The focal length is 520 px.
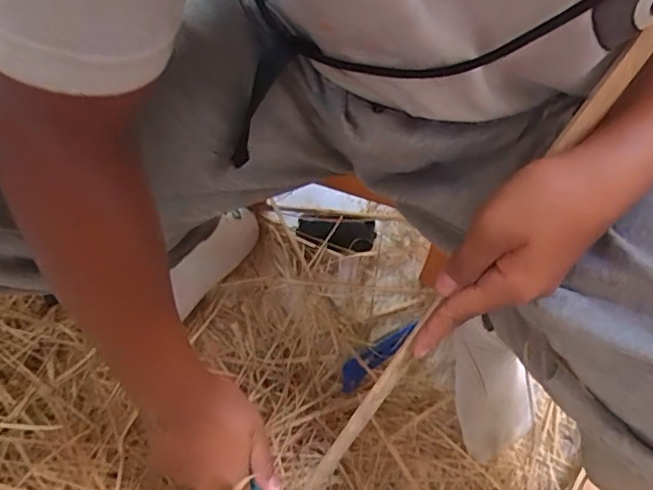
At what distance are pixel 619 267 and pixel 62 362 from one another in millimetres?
633

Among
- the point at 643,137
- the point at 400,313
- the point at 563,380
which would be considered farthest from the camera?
the point at 400,313

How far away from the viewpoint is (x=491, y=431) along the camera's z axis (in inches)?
25.66

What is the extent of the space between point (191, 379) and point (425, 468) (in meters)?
0.39

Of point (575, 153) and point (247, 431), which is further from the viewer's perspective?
point (247, 431)

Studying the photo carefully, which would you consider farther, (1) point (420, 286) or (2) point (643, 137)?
(1) point (420, 286)

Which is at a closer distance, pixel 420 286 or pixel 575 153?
pixel 575 153

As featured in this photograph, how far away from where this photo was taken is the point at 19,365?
646mm

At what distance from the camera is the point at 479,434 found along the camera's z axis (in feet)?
2.15

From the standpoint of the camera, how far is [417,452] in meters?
0.66

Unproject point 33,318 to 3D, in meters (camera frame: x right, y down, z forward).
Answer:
(-0.373, 0.094, 0.659)

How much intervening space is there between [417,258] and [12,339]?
0.54 meters

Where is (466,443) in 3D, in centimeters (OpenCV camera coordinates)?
(17.8, 25.2, 66.0)

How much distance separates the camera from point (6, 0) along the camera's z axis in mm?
199

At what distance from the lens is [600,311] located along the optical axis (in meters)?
0.32

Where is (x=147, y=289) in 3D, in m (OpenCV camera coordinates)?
(-0.117, 0.029, 0.339)

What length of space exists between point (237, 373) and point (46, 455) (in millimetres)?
223

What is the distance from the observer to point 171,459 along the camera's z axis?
0.43 metres

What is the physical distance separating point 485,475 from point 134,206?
1.864 feet

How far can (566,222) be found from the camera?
29.4 cm

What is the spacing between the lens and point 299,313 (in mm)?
692

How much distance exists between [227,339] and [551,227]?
505 mm

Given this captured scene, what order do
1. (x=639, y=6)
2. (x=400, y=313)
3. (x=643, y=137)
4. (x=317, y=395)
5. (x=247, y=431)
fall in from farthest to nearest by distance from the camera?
(x=400, y=313) → (x=317, y=395) → (x=247, y=431) → (x=643, y=137) → (x=639, y=6)
